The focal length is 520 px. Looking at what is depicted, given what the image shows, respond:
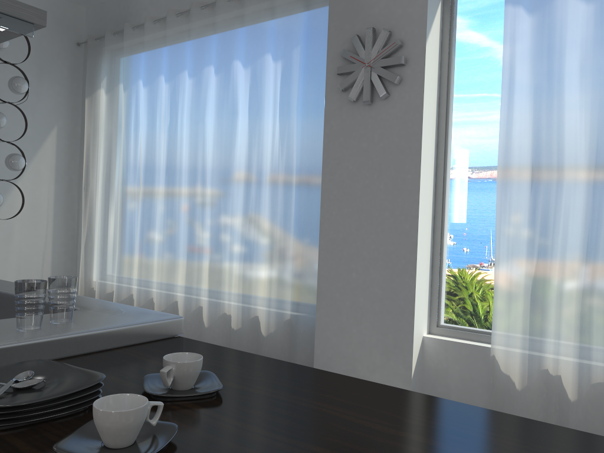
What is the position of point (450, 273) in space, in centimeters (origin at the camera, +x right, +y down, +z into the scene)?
(98, 31, 345)

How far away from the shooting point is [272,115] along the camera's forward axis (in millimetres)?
4082

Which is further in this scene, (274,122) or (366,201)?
(274,122)

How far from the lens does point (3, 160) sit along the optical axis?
17.0 feet

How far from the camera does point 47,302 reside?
5.65 feet

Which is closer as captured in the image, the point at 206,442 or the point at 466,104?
the point at 206,442

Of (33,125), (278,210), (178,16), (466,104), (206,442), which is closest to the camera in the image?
(206,442)

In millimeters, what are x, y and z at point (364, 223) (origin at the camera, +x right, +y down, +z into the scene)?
(423, -18, 3524)

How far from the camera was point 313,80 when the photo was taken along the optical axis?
152 inches

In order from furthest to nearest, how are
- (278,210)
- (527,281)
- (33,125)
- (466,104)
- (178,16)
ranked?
(33,125)
(178,16)
(278,210)
(466,104)
(527,281)

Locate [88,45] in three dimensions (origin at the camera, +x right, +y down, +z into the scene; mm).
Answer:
(-2273, -1933, 5576)

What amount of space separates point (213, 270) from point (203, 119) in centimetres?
134

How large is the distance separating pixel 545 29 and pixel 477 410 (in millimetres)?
2655

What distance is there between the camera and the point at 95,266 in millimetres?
5508

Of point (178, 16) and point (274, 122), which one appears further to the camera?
point (178, 16)

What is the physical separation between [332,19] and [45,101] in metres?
3.41

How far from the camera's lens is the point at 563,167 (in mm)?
2919

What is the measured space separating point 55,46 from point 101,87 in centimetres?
67

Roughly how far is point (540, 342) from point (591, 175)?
97 cm

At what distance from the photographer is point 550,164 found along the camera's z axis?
2939 mm

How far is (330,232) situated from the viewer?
3.68 meters

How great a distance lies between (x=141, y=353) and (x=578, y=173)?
2519mm

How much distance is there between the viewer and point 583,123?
9.25 feet
